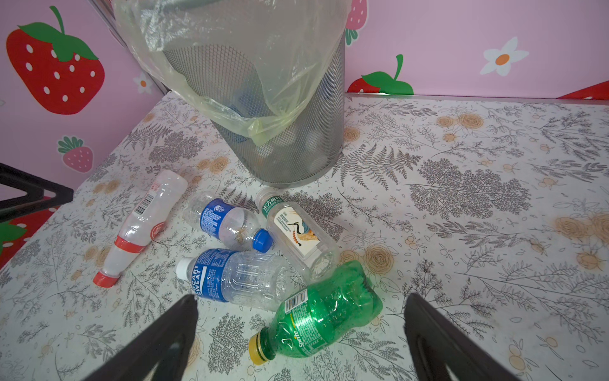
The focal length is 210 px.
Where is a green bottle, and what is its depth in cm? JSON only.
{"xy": [339, 303], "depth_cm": 22.5}
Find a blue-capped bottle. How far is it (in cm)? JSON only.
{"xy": [225, 220], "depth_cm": 32.2}
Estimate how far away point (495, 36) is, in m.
0.365
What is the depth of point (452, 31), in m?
0.381
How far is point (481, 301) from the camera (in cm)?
25.1
